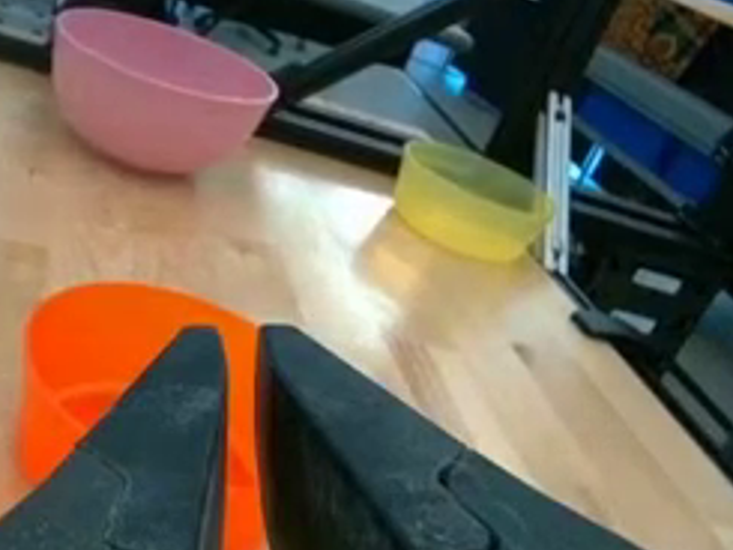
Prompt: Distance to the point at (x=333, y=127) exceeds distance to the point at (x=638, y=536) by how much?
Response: Approximately 0.340 m.

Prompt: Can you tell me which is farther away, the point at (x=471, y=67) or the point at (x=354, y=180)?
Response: The point at (x=471, y=67).

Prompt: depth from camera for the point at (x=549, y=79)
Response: Approximately 0.805 m.

